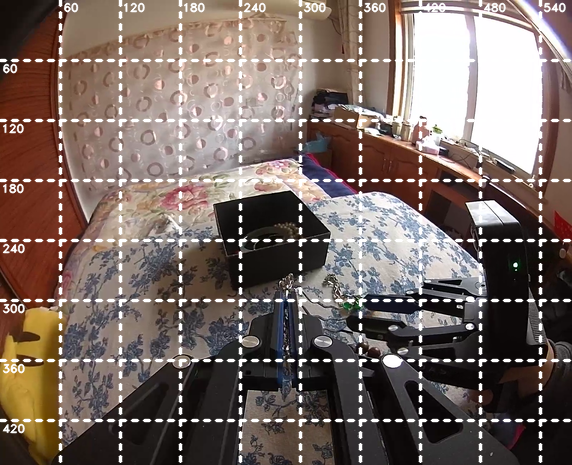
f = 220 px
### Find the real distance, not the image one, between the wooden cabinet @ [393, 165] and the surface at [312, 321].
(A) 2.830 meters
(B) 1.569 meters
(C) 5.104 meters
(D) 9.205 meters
(B)

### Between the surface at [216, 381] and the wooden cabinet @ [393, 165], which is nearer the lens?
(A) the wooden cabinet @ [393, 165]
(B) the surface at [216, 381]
(B)

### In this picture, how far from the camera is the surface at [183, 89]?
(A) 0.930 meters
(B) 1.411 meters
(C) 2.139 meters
(B)

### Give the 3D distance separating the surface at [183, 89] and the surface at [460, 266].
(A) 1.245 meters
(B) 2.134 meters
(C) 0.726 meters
(B)

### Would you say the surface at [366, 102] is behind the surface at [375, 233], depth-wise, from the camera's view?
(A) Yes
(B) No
(A)

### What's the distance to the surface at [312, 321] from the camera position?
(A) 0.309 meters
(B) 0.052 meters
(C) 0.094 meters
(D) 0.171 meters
(C)

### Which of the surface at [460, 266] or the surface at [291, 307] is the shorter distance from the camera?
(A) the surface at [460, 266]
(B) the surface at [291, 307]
(B)

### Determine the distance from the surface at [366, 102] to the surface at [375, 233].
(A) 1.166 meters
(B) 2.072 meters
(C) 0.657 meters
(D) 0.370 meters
(B)

